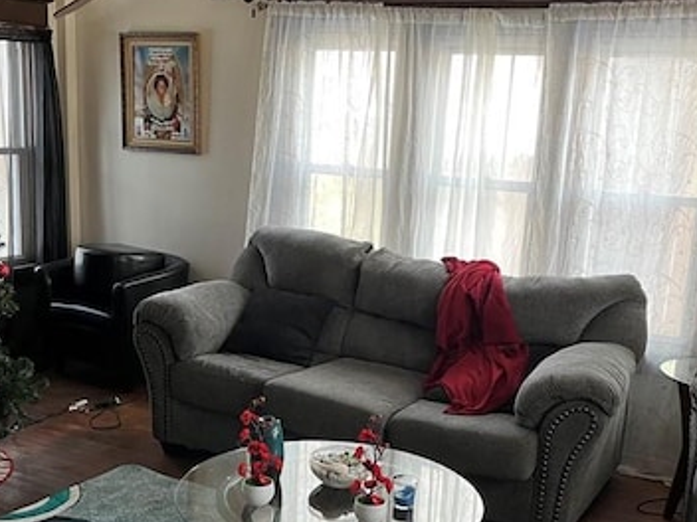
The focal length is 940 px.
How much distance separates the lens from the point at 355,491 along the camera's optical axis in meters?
2.76

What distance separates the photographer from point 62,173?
5.92m

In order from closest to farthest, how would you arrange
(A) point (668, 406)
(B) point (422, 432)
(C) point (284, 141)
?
1. (B) point (422, 432)
2. (A) point (668, 406)
3. (C) point (284, 141)

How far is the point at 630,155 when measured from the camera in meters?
4.32

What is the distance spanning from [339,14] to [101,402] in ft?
7.95

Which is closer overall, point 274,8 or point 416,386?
point 416,386

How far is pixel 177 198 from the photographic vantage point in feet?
18.9

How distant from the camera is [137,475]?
4130mm

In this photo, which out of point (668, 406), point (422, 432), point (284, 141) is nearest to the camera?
point (422, 432)

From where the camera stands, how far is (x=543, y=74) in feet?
14.7

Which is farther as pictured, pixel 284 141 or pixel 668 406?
pixel 284 141

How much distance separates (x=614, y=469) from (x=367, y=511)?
6.59ft

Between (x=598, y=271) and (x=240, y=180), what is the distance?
2168 millimetres

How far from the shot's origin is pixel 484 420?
3678 mm

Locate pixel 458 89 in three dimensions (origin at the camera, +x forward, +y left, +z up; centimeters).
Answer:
(470, -54, 83)

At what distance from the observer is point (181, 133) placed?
18.6 feet

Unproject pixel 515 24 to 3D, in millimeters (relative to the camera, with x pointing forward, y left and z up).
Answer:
(4534, -785, 1104)

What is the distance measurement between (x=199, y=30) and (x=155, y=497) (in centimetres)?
284

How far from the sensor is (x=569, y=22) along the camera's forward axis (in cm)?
439

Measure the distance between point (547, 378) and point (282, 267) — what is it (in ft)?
5.48

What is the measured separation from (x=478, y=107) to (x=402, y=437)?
1770 mm

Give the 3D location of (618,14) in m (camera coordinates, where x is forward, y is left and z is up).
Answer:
(4.28, -1.19, 1.08)

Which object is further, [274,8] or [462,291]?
[274,8]
